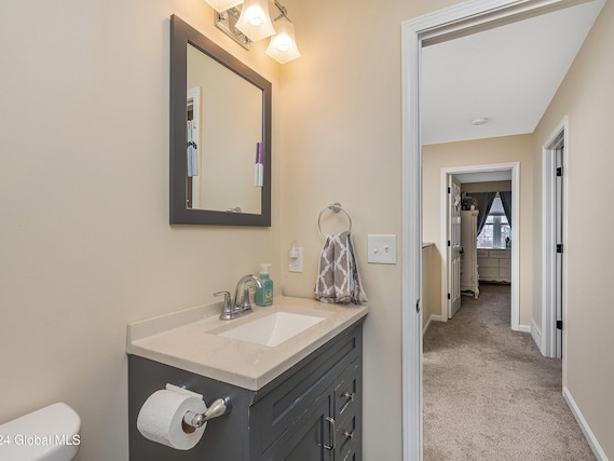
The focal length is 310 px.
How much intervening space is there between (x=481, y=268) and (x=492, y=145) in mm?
4159

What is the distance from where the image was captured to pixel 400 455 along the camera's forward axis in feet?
4.21

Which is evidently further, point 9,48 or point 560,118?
point 560,118

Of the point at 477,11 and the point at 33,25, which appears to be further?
the point at 477,11

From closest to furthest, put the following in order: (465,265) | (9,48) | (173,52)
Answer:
(9,48) < (173,52) < (465,265)

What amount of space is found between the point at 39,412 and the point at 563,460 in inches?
91.4

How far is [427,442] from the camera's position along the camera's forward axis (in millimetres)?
1765

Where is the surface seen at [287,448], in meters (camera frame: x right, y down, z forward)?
(-0.05, 0.60, 0.86)

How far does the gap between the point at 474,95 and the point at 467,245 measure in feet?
11.9

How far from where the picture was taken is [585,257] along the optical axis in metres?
1.80

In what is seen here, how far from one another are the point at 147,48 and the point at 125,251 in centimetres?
65

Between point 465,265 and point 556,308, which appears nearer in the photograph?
point 556,308

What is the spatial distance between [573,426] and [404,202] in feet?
6.32

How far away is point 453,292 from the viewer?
4.25 meters

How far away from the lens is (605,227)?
153 centimetres

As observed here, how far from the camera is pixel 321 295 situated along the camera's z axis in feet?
4.60

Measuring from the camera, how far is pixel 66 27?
83 centimetres

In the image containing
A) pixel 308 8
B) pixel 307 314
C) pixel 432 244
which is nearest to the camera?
pixel 307 314

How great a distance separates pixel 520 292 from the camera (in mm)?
3655

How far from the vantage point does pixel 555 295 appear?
2.83m

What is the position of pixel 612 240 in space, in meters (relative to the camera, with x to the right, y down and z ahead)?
(1.48, 0.05, 1.46)

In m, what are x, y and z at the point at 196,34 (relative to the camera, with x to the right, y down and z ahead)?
(-0.41, -0.73, 1.16)

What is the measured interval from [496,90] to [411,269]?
2.21 meters
